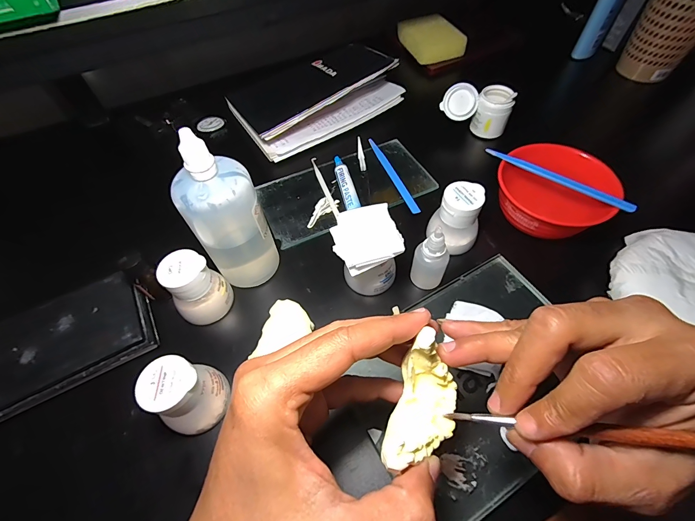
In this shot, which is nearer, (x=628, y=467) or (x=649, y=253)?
(x=628, y=467)

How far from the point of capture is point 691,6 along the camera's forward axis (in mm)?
413

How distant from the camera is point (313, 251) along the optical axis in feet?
1.154

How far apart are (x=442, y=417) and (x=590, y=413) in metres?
0.067

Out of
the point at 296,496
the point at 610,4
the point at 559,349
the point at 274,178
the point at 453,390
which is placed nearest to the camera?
the point at 296,496

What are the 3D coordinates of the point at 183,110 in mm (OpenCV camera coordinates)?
(-239, -219, 482)

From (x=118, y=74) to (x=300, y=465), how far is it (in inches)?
23.53

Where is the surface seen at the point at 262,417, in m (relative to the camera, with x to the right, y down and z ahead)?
(-0.034, 0.063, 0.133)

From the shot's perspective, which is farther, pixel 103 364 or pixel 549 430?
pixel 103 364

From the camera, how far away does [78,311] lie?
0.982 feet

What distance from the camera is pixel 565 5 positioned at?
0.612 meters

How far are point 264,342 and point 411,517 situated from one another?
0.605 ft

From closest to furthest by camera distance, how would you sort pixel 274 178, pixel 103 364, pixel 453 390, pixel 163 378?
pixel 453 390 → pixel 163 378 → pixel 103 364 → pixel 274 178

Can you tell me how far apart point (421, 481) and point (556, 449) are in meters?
0.065

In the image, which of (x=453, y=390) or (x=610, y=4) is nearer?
(x=453, y=390)

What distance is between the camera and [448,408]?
0.179m

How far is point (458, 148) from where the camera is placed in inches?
18.53

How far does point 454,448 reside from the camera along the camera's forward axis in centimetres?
23.9

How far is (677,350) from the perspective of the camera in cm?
13.3

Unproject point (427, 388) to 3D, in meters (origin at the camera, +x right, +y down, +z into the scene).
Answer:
(0.044, 0.071, 0.183)

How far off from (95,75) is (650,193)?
2.957 feet

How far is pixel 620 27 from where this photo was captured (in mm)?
521

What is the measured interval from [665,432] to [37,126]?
80.7 cm
